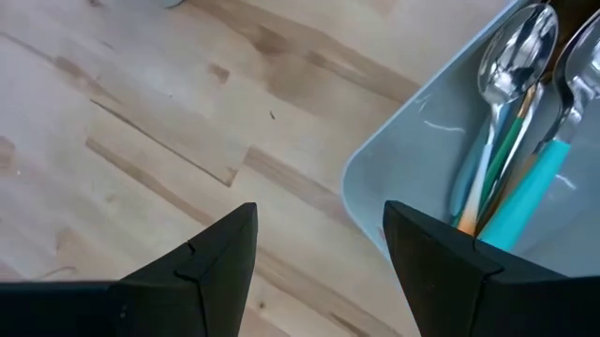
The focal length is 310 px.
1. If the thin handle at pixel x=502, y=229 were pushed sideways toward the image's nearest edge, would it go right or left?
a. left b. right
b
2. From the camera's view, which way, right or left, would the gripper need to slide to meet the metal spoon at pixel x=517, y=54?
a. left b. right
b
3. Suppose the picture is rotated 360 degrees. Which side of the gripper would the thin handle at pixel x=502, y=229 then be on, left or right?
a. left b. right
b
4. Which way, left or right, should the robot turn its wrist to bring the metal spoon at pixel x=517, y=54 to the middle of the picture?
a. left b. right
b
